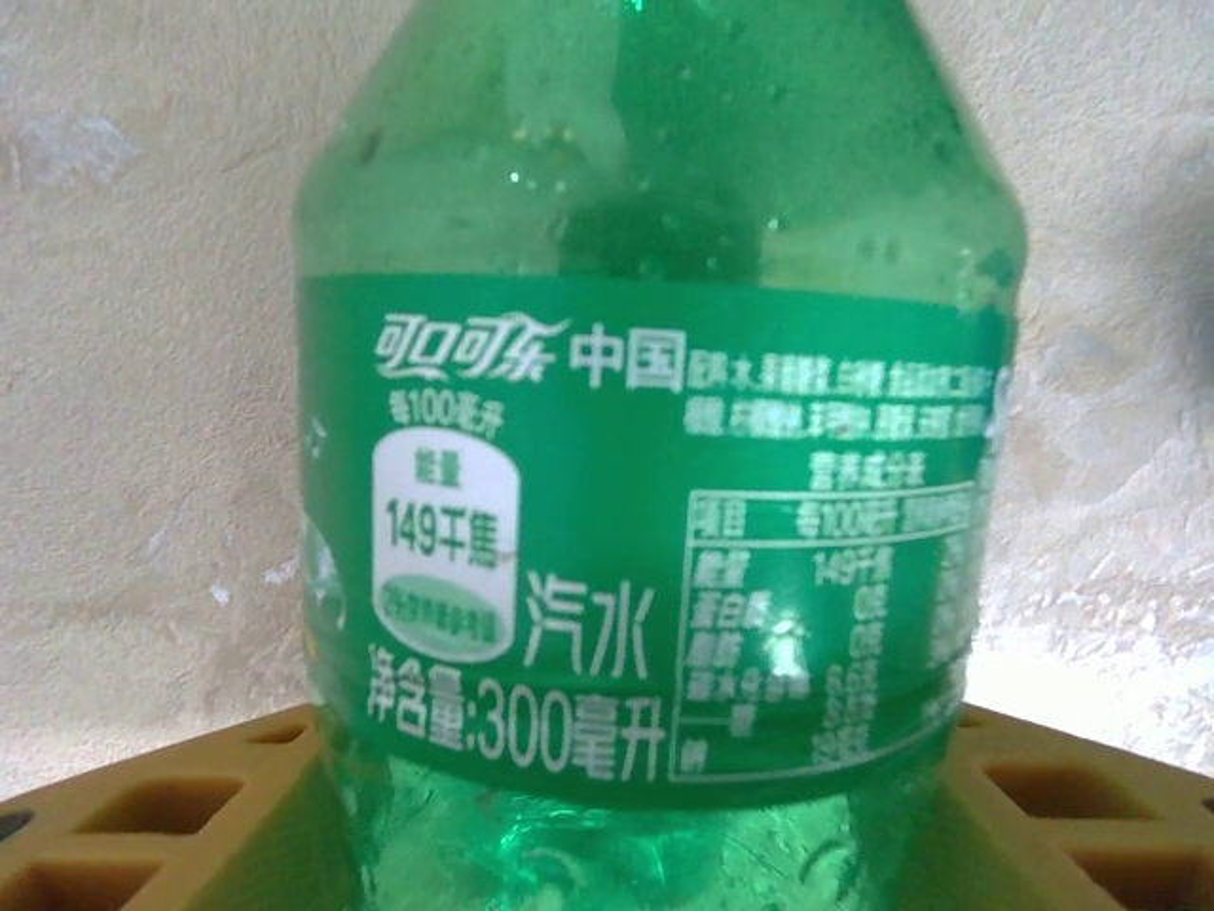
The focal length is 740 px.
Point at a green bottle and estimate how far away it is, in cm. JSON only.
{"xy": [659, 270], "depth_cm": 5.5}
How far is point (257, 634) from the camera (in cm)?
10.8
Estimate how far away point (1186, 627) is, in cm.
10.8
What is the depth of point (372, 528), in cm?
6.2
